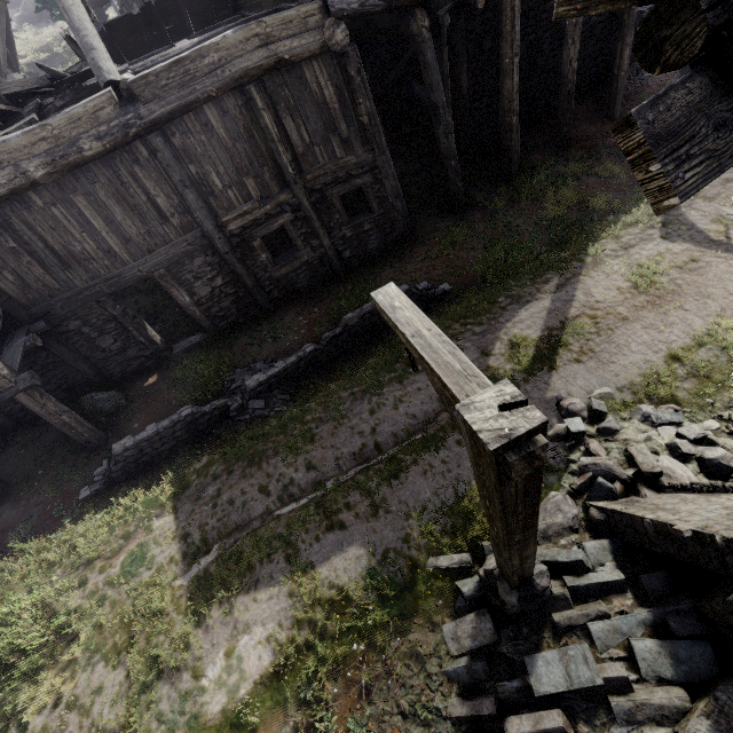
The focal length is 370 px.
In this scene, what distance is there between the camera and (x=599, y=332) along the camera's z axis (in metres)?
7.51

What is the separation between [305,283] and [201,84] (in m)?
5.11

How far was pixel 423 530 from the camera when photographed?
586 cm

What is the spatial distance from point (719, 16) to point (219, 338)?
10862mm

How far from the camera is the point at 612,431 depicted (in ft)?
19.6

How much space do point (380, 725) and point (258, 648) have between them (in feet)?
6.38

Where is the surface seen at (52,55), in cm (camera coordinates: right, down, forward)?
(-3340, -3304, 3894)

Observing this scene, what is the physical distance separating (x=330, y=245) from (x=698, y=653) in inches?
413

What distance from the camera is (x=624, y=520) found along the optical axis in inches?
189

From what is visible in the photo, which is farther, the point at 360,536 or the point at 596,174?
the point at 596,174

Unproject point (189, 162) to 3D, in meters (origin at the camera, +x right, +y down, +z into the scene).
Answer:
(-3.99, -4.61, 8.26)

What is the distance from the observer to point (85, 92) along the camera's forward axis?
342 inches

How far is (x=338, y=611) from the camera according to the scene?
5.43 meters

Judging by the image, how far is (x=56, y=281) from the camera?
8477 millimetres

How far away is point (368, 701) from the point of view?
15.6 feet

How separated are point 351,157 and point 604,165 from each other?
8.29 metres

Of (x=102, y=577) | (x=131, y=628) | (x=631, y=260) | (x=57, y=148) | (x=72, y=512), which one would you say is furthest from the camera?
(x=631, y=260)

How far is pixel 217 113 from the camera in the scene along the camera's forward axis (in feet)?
26.2

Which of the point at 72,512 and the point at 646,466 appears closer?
the point at 646,466

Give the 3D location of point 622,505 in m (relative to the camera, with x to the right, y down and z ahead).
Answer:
(3.52, 1.92, 5.05)

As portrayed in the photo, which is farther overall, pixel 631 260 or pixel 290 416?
pixel 631 260

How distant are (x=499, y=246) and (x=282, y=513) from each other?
8294 mm

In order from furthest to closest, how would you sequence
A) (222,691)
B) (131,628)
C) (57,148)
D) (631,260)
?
(631,260), (57,148), (131,628), (222,691)
